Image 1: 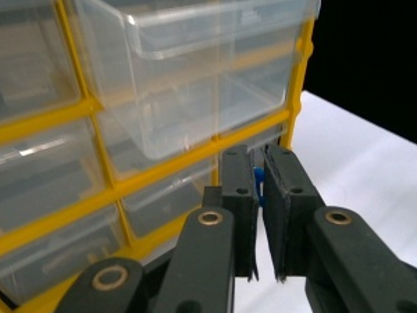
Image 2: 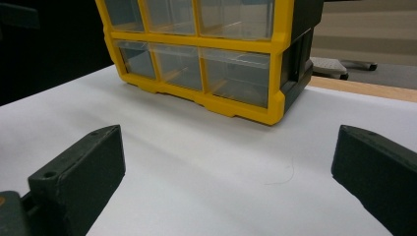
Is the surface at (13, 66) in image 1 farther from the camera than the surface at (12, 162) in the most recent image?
no
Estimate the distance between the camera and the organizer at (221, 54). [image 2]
approx. 0.298 m
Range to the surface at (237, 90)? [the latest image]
approx. 0.325 m
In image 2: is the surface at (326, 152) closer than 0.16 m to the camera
no
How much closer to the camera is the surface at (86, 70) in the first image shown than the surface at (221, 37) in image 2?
0.083 m
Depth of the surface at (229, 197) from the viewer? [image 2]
approx. 0.220 m
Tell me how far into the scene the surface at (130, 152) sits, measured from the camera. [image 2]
approx. 0.297 m
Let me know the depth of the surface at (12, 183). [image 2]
approx. 0.270 m
